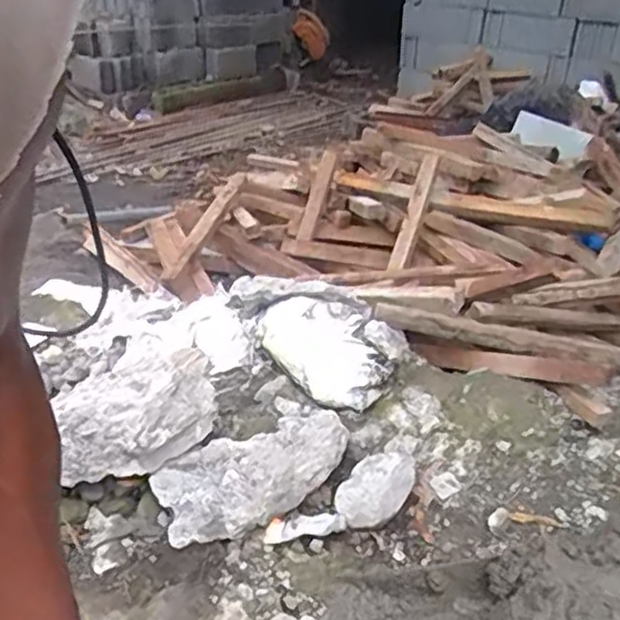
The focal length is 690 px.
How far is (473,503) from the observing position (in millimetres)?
1336

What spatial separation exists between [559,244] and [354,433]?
0.903m

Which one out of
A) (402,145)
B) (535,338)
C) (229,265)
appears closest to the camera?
(535,338)

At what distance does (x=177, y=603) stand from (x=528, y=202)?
5.179 ft

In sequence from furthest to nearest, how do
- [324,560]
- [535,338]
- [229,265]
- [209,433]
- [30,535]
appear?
[229,265], [535,338], [209,433], [324,560], [30,535]

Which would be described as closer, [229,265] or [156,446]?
[156,446]

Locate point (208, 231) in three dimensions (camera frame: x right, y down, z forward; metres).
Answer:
(-0.348, -0.267, 2.377)

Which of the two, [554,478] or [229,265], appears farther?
[229,265]

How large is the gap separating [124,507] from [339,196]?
54.58 inches

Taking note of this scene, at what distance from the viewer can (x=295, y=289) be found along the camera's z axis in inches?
66.07

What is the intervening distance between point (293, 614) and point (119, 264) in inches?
58.09

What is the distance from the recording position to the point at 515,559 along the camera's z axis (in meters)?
0.558

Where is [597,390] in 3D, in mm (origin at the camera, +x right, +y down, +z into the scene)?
(626, 177, 1500)

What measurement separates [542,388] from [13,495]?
4.459 feet

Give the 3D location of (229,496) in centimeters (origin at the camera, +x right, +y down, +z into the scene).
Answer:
(-14.4, 33.6, 123.7)

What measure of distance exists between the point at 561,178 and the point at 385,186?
0.574m

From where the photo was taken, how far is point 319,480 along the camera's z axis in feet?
4.293

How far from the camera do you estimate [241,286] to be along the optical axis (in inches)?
70.53

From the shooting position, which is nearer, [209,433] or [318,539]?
[318,539]

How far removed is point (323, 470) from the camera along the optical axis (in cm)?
129.8

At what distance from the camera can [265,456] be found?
1316mm

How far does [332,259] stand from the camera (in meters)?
2.247

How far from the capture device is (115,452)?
49.34 inches
